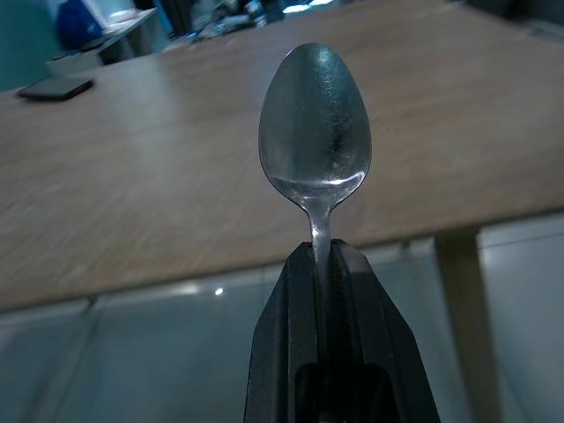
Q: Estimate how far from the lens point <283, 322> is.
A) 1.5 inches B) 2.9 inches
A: B)
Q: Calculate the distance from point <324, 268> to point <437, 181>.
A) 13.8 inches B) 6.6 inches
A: B)
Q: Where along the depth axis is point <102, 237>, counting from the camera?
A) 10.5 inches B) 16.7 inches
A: A)
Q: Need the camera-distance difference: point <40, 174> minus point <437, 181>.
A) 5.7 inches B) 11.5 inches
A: A)
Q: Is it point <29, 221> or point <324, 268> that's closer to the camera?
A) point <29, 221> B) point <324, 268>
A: B)
